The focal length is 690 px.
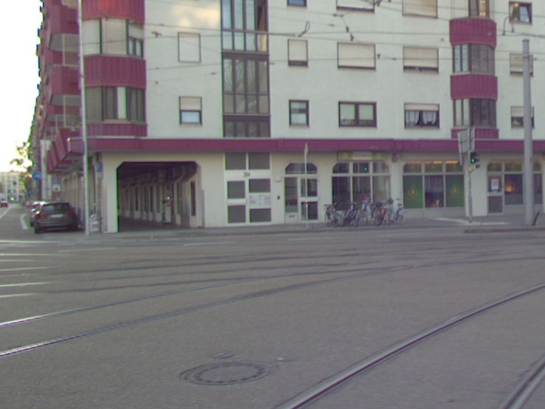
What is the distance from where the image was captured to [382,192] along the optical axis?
34.8 metres

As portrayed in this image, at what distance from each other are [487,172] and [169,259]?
22.8m

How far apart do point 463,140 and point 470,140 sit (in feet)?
2.64

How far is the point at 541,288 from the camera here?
9241 millimetres

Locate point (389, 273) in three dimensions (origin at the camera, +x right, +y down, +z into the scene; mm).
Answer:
(2045, 1170, 12028)

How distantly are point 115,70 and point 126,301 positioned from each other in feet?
70.4

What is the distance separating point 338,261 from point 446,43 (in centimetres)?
2308

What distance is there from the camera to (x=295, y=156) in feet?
107

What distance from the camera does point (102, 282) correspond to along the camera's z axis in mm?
12757

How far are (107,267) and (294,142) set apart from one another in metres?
17.1

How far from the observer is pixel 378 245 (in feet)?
57.2

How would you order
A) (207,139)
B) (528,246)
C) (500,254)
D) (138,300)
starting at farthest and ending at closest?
(207,139)
(528,246)
(500,254)
(138,300)

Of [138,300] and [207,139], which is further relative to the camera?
[207,139]

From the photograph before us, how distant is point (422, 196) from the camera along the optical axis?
112 ft

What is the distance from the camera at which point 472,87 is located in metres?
33.5

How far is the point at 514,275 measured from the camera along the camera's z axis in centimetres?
1060

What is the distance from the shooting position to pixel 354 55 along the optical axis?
109 ft

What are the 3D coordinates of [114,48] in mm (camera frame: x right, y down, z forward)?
(-6393, -6359, 30444)

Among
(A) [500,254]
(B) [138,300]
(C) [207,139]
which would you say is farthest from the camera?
(C) [207,139]

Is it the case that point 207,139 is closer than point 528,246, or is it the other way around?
point 528,246

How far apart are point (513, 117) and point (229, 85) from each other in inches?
586

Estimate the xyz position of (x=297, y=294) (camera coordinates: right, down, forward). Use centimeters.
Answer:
(38, 125, 1005)

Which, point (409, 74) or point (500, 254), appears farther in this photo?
point (409, 74)
